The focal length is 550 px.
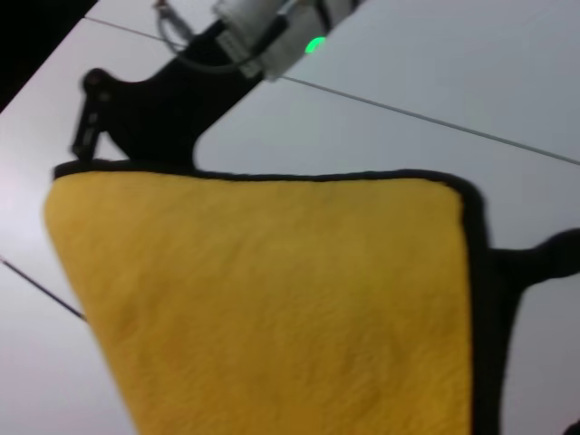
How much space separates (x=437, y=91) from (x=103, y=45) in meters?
0.458

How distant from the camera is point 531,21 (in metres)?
0.590

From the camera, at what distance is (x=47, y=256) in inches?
24.63

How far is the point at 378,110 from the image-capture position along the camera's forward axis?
595mm

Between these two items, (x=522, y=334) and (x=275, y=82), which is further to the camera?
(x=275, y=82)

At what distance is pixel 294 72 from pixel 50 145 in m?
0.322

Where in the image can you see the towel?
[273,309]

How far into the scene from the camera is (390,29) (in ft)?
2.099

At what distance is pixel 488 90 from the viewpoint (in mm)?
567

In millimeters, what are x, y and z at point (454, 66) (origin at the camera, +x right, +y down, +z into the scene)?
(181, -163, 592)

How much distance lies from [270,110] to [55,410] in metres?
0.386

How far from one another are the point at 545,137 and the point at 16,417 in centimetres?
58.1

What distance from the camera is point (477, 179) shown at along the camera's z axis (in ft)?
1.730

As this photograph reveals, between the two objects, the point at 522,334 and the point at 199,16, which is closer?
the point at 522,334

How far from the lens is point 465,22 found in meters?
0.614

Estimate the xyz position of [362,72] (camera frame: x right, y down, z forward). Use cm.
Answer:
(8.8, -16.7, 62.4)

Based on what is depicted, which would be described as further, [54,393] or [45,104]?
[45,104]

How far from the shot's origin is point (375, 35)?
0.641 meters
